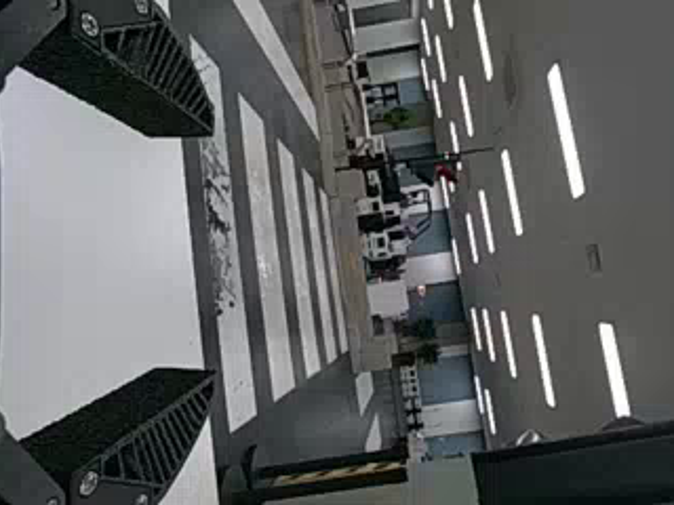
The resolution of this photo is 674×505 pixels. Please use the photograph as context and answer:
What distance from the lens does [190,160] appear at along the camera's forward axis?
2490 mm

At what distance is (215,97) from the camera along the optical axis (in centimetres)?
297.7

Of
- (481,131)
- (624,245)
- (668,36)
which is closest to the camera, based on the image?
(668,36)

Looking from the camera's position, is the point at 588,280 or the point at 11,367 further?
the point at 588,280

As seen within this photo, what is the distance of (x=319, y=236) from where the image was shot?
5.623 meters

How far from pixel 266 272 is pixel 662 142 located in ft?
9.036

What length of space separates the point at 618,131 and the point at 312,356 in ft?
10.432

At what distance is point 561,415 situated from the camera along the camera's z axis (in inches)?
221.04

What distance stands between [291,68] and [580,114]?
3.380 meters

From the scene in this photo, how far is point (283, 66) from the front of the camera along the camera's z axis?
16.860 feet

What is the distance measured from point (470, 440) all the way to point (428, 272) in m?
5.588

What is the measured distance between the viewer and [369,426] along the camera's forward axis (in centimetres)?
723.2

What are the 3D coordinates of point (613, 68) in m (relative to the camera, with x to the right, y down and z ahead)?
(1.971, -1.318, 3.056)

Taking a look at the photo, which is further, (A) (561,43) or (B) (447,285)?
(B) (447,285)

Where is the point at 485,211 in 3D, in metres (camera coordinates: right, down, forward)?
(2.859, -0.792, 8.568)

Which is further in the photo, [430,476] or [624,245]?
[624,245]

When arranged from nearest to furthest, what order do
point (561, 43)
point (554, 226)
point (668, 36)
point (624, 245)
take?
point (668, 36) < point (624, 245) < point (561, 43) < point (554, 226)

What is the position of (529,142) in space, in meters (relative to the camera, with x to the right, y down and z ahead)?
(2.341, -1.347, 5.343)

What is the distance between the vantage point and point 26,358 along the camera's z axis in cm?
39.6

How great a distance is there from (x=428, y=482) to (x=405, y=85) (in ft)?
44.397

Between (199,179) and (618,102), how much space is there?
2866 millimetres

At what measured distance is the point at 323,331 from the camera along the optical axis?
4973 millimetres

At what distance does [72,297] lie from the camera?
457 mm
